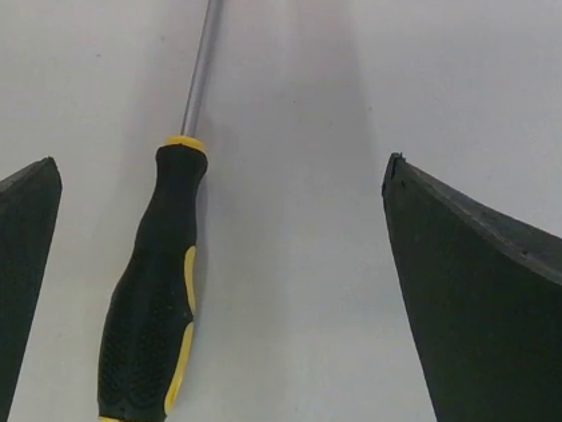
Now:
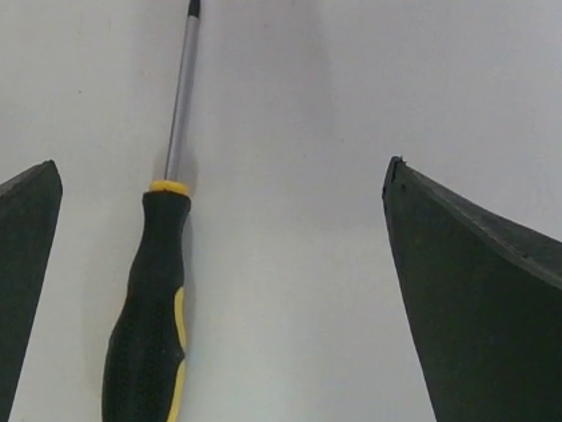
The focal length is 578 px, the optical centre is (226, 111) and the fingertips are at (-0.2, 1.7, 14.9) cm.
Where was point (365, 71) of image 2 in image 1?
[391, 42]
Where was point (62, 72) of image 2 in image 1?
[82, 37]
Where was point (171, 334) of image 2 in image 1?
[179, 294]
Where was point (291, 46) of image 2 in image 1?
[317, 14]
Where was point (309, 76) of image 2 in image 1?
[334, 44]
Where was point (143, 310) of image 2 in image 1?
[150, 266]
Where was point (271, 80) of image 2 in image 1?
[296, 47]
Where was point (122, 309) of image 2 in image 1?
[127, 264]
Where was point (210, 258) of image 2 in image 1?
[224, 218]
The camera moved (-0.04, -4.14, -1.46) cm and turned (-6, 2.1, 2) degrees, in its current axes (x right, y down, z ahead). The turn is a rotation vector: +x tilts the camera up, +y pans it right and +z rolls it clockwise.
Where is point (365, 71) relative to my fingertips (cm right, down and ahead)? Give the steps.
In image 1: (391, 42)
Lens distortion: small
With the camera's turn undone = (391, 42) rotated by (6, -2.1, -2) degrees = (368, -25)
Shift in y = -25 − 71 = -96 px
Pixels from centre = -25 − 111 = -136 px
Depth = (focal length × move down − pixels from centre × move ahead) ÷ shift = (578 × (-4.14) − (-136) × (-1.46)) ÷ (-96) = (-2392.92 − 198.56) ÷ (-96) = -2591.48 ÷ (-96) = 27.0 cm
Right of the camera = (x − centre x) × depth ÷ focal length = (365 − 226) × 27.0 ÷ 578 = 6.5 cm
Down from the camera = (y − centre y) × depth ÷ focal length = (71 − 111) × 27.0 ÷ 578 = -1.9 cm
From the fingertips = (right, down, depth) − fingertips = (6.5, -1.9, 27.0) − (-0.2, 1.7, 14.9) = (6.7, -3.6, 12.1) cm
Between the fingers? no
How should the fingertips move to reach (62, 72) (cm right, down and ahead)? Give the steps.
In image 1: (82, 37)
Lens distortion: small
With the camera's turn undone = (82, 37) rotated by (6, -2.1, -2) degrees = (53, -21)
Shift in y = -21 − 72 = -93 px
Pixels from centre = -21 − 111 = -132 px
Depth = (focal length × move down − pixels from centre × move ahead) ÷ shift = (578 × (-4.14) − (-132) × (-1.46)) ÷ (-93) = (-2392.92 − 192.72) ÷ (-93) = -2585.64 ÷ (-93) = 27.8 cm
Right of the camera = (x − centre x) × depth ÷ focal length = (62 − 226) × 27.8 ÷ 578 = -7.9 cm
Down from the camera = (y − centre y) × depth ÷ focal length = (72 − 111) × 27.8 ÷ 578 = -1.9 cm
From the fingertips = (right, down, depth) − fingertips = (-7.9, -1.9, 27.8) − (-0.2, 1.7, 14.9) = (-7.7, -3.6, 12.9) cm
Between the fingers? no
